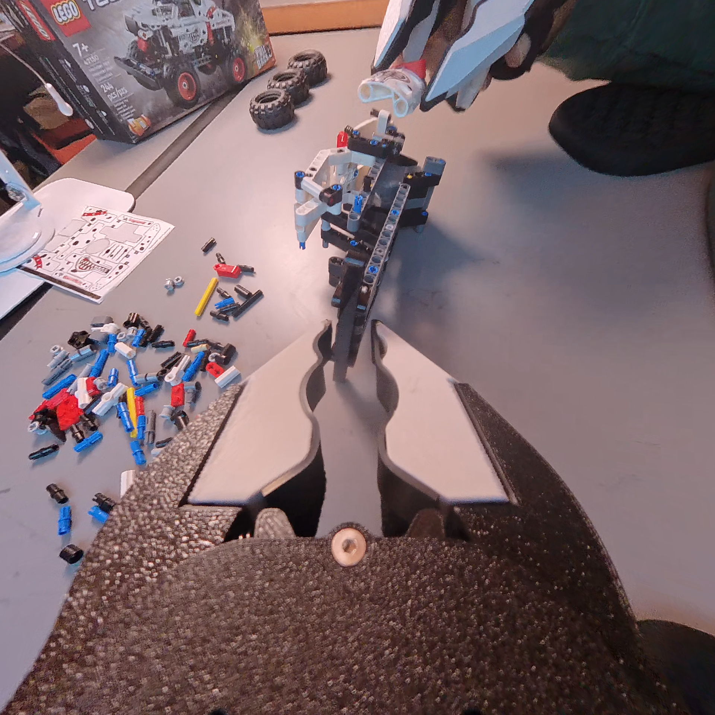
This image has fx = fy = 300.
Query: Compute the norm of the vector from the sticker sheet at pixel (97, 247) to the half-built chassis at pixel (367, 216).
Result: The distance is about 29.5 cm.
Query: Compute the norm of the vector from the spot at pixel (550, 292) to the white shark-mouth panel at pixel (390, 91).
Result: The distance is about 16.4 cm.
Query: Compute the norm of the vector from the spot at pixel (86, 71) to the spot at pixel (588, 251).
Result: The distance is about 56.8 cm.
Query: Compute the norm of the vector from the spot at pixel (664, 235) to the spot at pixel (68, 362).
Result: The distance is about 47.0 cm.
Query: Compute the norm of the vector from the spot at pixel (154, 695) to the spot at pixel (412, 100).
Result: The distance is about 21.2 cm.
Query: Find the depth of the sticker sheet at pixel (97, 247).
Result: It's about 30.5 cm away.
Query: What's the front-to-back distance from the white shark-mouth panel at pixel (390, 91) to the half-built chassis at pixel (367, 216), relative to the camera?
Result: My estimate is 5.0 cm.
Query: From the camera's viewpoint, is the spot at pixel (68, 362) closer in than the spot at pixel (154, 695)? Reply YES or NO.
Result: NO.
